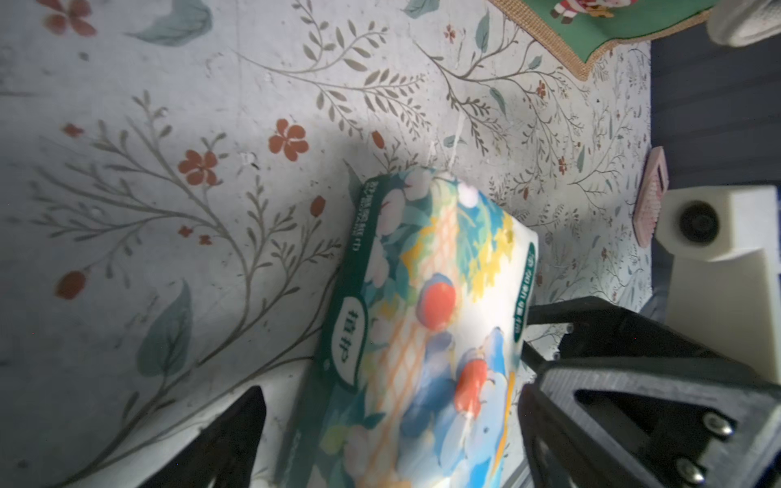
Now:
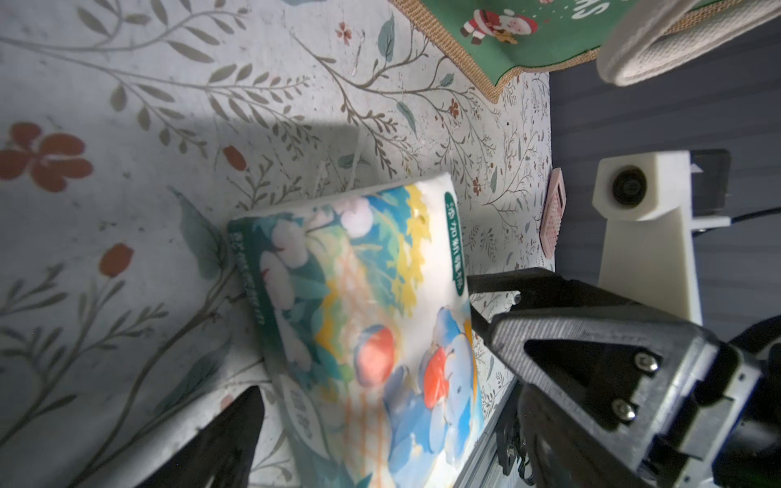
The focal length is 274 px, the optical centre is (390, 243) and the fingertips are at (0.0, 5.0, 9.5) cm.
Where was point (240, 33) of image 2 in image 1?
[382, 47]
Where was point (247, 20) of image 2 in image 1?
[386, 36]
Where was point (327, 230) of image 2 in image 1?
[447, 184]
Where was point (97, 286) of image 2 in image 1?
[309, 221]
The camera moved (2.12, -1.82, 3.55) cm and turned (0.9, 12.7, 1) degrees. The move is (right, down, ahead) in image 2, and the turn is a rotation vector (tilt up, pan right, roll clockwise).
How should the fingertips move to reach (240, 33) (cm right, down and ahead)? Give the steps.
In image 1: (382, 47)
Lens distortion: small
With the camera's turn undone = (382, 47) rotated by (-0.9, -12.7, -1) degrees = (317, 48)
Disparity in x = 317 − 240 = 77 px
Pixels from centre = 317 − 390 = -73 px
Depth = (focal length × move right − pixels from centre × move ahead) / disparity = (274 × 2.12 − (-73) × 3.55) / 77 = (580.88 − (-259.15)) / 77 = 840.03 / 77 = 10.9 cm
Right of the camera ≈ -6.0 cm
Down from the camera ≈ -7.8 cm
From the fingertips = (right, down, depth) − fingertips = (-6.0, -7.8, 10.9) − (0.0, 5.0, 9.5) = (-6.0, -12.8, 1.4) cm
Between the fingers? no
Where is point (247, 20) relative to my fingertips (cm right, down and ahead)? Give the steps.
In image 1: (386, 36)
Lens distortion: small
With the camera's turn undone = (386, 36) rotated by (-0.9, -12.7, -1) degrees = (321, 37)
Disparity in x = 321 − 247 = 74 px
Pixels from centre = 321 − 390 = -69 px
Depth = (focal length × move right − pixels from centre × move ahead) / disparity = (274 × 2.12 − (-69) × 3.55) / 74 = (580.88 − (-244.95)) / 74 = 825.83 / 74 = 11.2 cm
Right of the camera ≈ -5.9 cm
Down from the camera ≈ -8.5 cm
From the fingertips = (right, down, depth) − fingertips = (-5.9, -8.5, 11.2) − (0.0, 5.0, 9.5) = (-5.9, -13.5, 1.7) cm
Between the fingers? no
